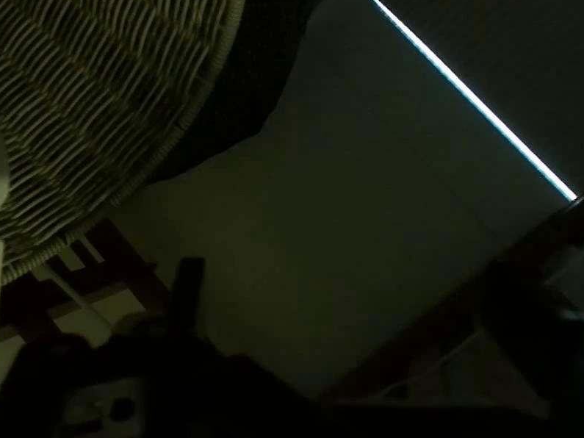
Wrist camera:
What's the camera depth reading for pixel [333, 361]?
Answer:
116.5 cm.
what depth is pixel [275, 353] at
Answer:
It's about 119.9 cm away.
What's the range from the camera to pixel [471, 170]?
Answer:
Its depth is about 109.8 cm.
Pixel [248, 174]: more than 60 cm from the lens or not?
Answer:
Yes.
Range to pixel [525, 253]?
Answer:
The depth is 103.9 cm.
